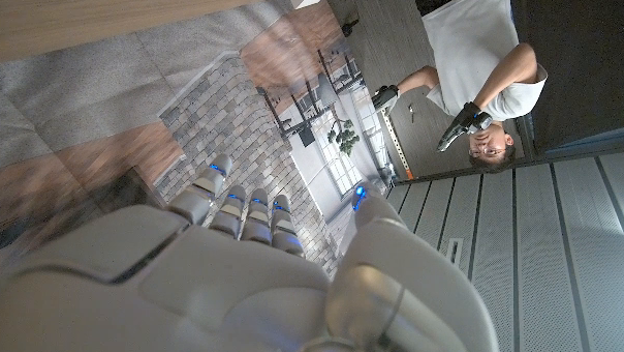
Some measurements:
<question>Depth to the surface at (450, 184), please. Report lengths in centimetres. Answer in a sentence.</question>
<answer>It's roughly 204.2 centimeters from the lens.</answer>
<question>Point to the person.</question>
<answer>(472, 78)</answer>
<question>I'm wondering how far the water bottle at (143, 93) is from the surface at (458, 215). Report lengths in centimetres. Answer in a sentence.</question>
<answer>There isn't a water bottle in this view.</answer>
